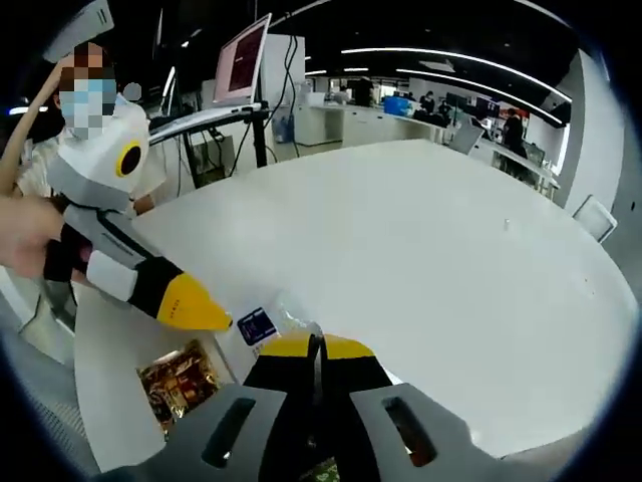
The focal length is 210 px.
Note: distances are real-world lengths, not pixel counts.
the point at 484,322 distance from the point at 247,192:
353 mm
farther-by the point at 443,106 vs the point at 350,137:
1082 mm
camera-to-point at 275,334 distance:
137 mm
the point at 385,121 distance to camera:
2057 mm
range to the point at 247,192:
321 mm
